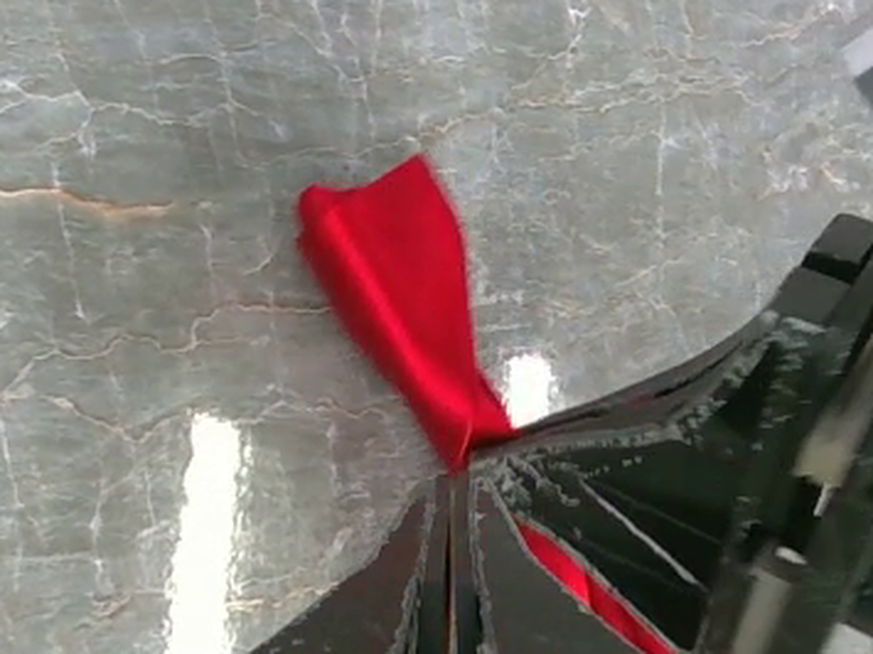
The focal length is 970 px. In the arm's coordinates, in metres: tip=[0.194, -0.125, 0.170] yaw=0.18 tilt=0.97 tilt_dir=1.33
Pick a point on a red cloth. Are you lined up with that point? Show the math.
Red cloth: pixel (384, 242)
Going straight down, the gripper lands at: (176, 431)
Error right in the image ≈ 0.063 m
Error up in the image ≈ 0.059 m
Image right, in the arm's axes = (cos(yaw), sin(yaw)) = (cos(0.18), sin(0.18)) = (0.984, 0.179)
Image up, in the arm's axes = (-sin(yaw), cos(yaw)) = (-0.179, 0.984)
Move = error right × image right + error up × image up = 0.063 × (0.984, 0.179) + 0.059 × (-0.179, 0.984) = (0.051, 0.069) m
New position = tip + move = (0.194, -0.125) + (0.051, 0.069) = (0.245, -0.056) m
Distance to move = √(0.051² + 0.069²) = 0.086 m
Lined up (within 0.02 m)? 0.086 ≥ 0.02, so no
